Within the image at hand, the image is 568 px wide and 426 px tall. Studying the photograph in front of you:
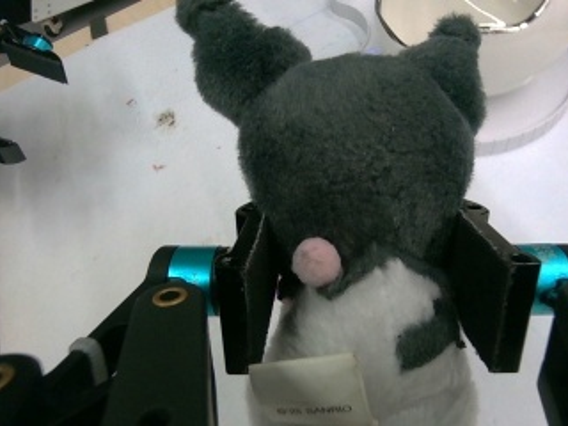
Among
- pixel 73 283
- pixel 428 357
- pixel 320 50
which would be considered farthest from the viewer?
pixel 320 50

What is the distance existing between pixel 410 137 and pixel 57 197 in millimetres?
338

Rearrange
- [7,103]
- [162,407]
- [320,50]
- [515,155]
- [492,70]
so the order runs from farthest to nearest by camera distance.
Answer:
[7,103] > [320,50] > [515,155] > [492,70] > [162,407]

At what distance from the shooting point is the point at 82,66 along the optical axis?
0.434 m

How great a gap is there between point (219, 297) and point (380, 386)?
0.038 m

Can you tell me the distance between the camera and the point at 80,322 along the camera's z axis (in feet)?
0.893

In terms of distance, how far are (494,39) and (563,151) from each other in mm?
104

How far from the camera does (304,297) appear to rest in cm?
8.9

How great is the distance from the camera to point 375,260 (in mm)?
84

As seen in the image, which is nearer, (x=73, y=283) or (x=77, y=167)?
(x=73, y=283)

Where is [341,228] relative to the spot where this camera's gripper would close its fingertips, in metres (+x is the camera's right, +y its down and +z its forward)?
(-0.006, -0.005, -0.027)

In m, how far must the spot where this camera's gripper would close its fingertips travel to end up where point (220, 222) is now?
0.185

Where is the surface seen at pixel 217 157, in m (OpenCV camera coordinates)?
(-0.053, -0.045, 0.318)

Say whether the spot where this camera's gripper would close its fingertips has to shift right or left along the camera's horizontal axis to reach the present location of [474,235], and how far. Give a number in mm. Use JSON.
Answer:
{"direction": "right", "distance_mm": 25}

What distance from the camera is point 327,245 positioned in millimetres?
85

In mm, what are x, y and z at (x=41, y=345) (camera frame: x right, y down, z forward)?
(-162, 89, 271)

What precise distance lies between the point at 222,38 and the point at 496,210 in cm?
21.5

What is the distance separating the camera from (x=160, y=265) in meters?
0.083

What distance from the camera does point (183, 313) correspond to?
0.066 meters

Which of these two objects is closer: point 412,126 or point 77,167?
point 412,126

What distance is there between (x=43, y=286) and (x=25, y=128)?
0.626ft

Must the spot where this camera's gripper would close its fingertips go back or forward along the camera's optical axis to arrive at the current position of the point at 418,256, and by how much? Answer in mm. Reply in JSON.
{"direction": "back", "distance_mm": 23}

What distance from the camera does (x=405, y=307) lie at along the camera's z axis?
0.081 meters

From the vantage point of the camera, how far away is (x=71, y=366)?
0.218 feet

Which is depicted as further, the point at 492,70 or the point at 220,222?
the point at 220,222

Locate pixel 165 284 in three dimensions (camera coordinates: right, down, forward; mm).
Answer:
(-22, 14, 75)
